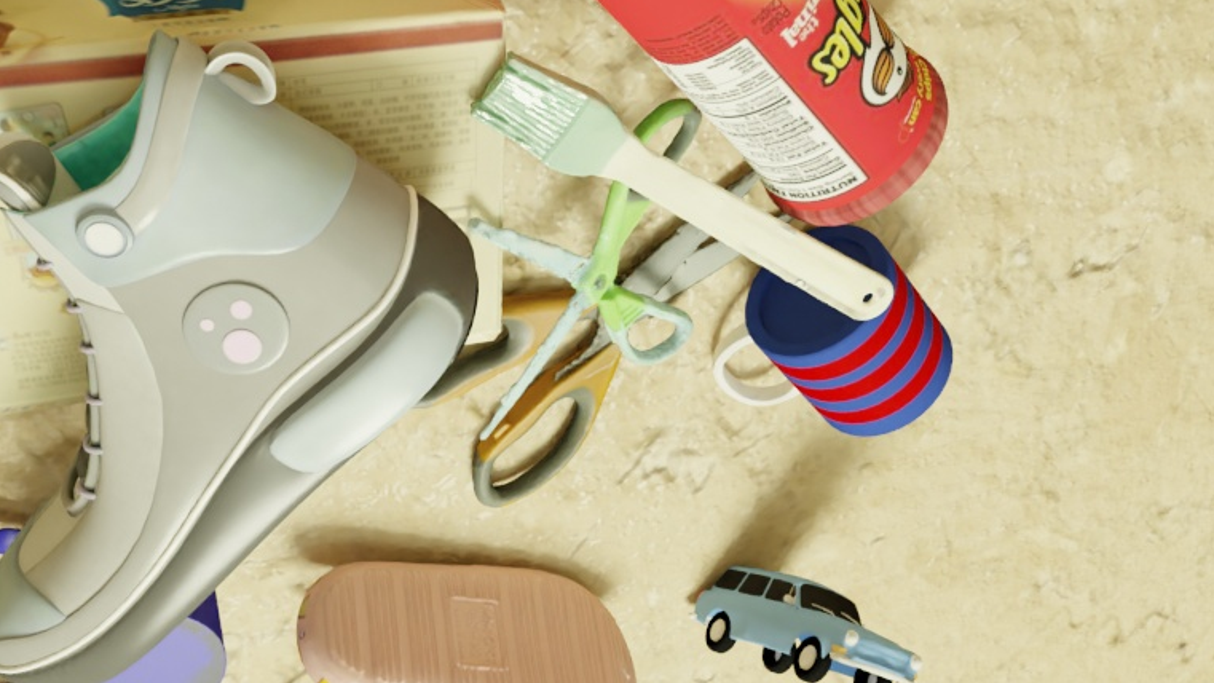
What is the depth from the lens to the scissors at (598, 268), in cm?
63.0
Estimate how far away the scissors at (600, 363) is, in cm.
69.8
